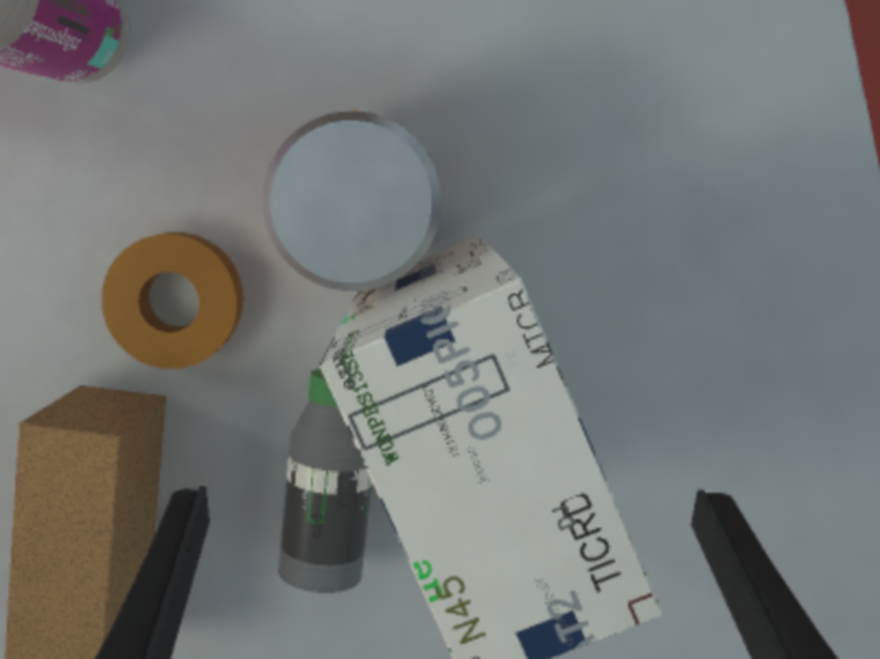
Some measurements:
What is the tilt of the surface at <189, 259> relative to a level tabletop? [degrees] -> 0°
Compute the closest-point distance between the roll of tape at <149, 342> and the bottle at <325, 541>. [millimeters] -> 47 millimetres
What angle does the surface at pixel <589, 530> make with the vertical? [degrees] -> 90°
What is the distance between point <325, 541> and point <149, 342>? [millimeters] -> 137 millimetres
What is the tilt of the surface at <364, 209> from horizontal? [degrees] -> 0°
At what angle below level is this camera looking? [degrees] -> 80°
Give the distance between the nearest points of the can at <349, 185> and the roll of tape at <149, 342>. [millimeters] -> 43 millimetres
